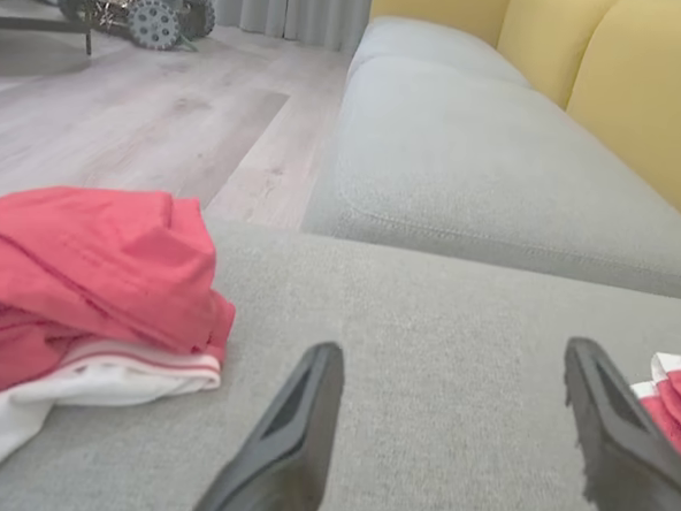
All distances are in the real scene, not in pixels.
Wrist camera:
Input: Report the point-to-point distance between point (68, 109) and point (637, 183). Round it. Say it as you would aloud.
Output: one hundred fifty-eight centimetres
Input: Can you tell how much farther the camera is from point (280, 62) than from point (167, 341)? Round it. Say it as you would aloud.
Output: two hundred seventy-three centimetres
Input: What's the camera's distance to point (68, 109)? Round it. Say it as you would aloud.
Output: one hundred seventy-nine centimetres
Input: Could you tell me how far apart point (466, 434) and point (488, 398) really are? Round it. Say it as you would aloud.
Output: three centimetres
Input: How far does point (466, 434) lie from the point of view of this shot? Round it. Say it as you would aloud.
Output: twenty-seven centimetres
